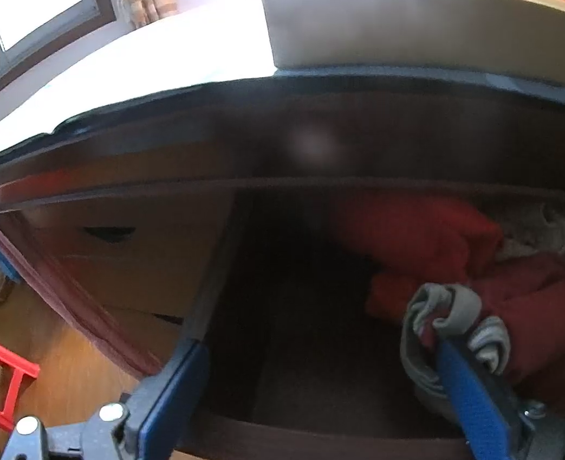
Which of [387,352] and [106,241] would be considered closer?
[387,352]

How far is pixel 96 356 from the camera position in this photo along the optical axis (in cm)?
88.7

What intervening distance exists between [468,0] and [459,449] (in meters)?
0.14

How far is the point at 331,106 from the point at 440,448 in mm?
112

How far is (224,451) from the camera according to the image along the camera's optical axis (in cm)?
9.2

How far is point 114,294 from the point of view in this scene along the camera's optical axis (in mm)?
365

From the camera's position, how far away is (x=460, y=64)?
0.09 meters

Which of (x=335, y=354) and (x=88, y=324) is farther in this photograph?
(x=88, y=324)

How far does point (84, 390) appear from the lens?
31.84 inches

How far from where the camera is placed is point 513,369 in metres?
0.09

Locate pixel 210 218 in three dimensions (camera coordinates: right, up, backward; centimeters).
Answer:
(-4.6, 0.7, -20.9)

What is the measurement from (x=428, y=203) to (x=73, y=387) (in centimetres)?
113.1

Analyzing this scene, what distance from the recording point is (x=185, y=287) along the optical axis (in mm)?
295

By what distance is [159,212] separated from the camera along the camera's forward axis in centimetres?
22.1

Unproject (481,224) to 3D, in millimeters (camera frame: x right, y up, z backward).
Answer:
(78, 3, -114)

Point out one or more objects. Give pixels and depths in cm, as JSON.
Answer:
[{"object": "grey rolled garment", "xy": [454, 318], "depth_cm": 9.6}, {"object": "dark wooden drawer", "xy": [330, 448], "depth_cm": 8.6}]

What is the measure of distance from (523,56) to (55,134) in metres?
0.20

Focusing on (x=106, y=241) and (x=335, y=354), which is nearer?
(x=335, y=354)
